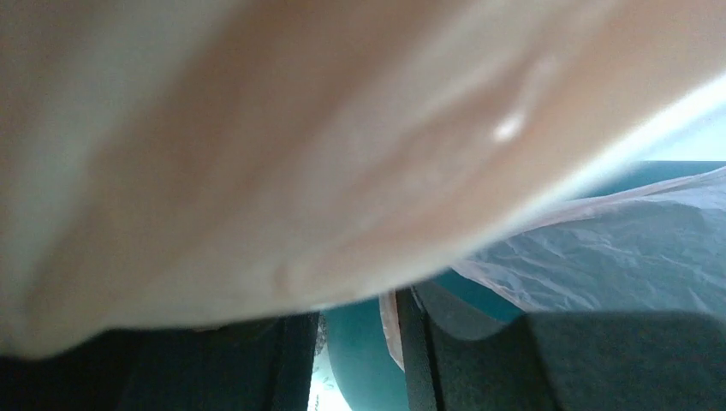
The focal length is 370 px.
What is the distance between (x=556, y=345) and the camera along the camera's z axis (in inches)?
1.42

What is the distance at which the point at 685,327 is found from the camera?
1.37 inches

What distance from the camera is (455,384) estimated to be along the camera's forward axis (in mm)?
62

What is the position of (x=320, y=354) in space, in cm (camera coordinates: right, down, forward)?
(-3.0, 9.9, 25.1)

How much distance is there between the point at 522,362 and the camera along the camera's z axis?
42mm

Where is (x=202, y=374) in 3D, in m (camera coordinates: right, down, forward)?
(-0.022, 0.022, 0.049)

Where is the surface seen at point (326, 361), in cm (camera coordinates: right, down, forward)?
(-2.7, 10.6, 25.5)

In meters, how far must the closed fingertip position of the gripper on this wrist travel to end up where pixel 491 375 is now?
0.10

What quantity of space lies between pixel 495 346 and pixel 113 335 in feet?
0.14

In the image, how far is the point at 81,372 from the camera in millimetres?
32

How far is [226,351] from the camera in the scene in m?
0.05

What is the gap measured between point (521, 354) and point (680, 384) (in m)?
0.01

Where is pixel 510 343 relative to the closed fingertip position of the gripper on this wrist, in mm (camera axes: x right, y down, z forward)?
(19, -3, -106)

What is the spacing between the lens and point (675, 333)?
0.03 m

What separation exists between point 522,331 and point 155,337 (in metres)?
0.04

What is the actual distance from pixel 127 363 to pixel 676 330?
0.05 m

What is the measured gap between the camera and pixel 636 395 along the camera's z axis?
0.03 m

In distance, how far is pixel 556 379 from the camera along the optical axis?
3.5 cm

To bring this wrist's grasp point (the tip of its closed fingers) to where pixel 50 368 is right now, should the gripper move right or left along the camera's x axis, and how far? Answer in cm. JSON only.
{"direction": "left", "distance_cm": 2.6}
